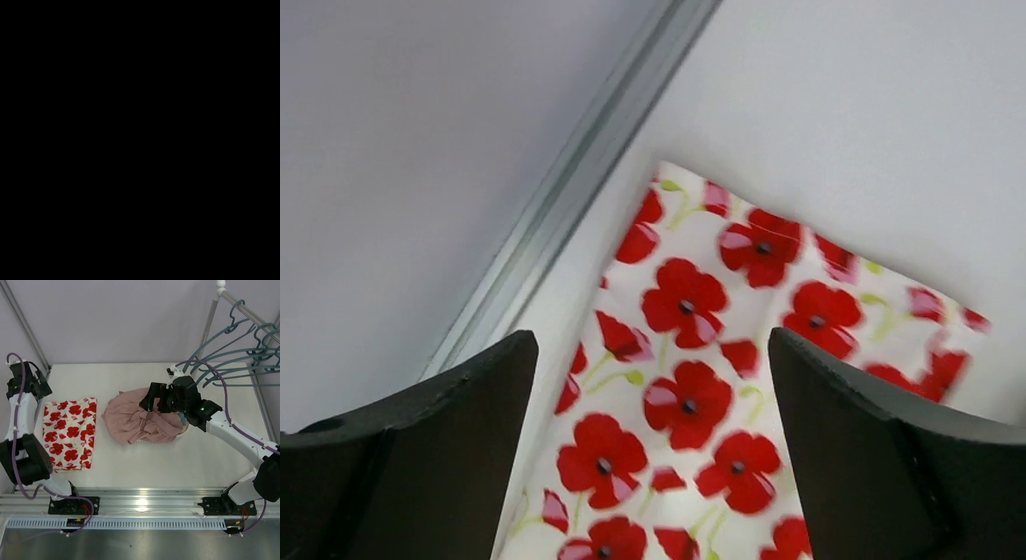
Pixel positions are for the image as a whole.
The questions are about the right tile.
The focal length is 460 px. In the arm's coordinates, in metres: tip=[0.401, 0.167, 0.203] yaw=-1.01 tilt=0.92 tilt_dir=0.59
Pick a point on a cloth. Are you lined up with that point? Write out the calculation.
Cloth: at (711, 408)
Spot straight below the gripper: (662, 317)
Offset right in the picture ≈ 0.034 m
Offset up in the picture ≈ -0.064 m
Picture right, in the arm's axes = (cos(yaw), sin(yaw)) = (cos(-1.01), sin(-1.01)) = (0.532, -0.847)
Picture up, in the arm's axes = (-sin(yaw), cos(yaw)) = (0.847, 0.532)
Move = offset right * picture right + offset up * picture up = 0.034 * (0.532, -0.847) + (-0.064) * (0.847, 0.532) = (-0.036, -0.063) m
Target = tip + move = (0.401, 0.167) + (-0.036, -0.063) = (0.365, 0.104) m
Distance to move = sqrt((-0.036)^2 + (-0.063)^2) = 0.073 m
Lined up (within 0.02 m)? 0.073 >= 0.02, so no
